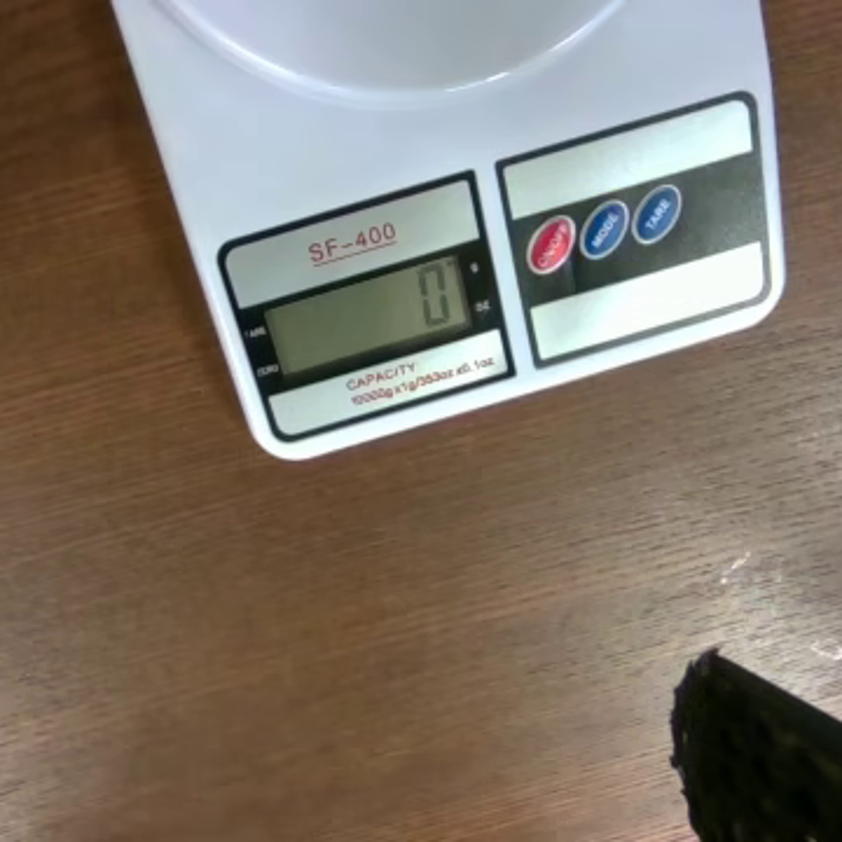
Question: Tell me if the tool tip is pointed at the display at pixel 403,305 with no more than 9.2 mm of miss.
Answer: no

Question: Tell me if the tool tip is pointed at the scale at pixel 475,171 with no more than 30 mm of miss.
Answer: no

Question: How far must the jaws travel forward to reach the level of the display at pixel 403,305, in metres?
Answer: The display at pixel 403,305: 0.122 m.

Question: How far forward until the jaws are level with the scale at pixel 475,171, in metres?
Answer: About 0.128 m, forward only.

